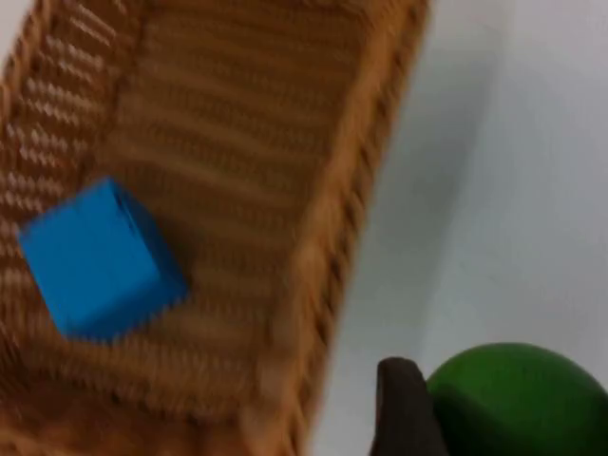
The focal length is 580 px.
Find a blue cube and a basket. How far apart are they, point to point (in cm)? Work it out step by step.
Blue cube: at (104, 268), depth ≈ 25.2 cm
Basket: at (239, 114), depth ≈ 32.5 cm
Difference across the image ≈ 9.7 cm
Depth difference = 32.5 - 25.2 = 7.3 cm
Total distance = √(difference across the image² + depth difference²) = √(9.7² + 7.3²) = 12.1 cm
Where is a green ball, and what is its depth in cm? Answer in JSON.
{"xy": [507, 399], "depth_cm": 10.4}
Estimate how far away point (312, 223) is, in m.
0.29
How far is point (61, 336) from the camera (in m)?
0.30
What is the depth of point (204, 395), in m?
0.29
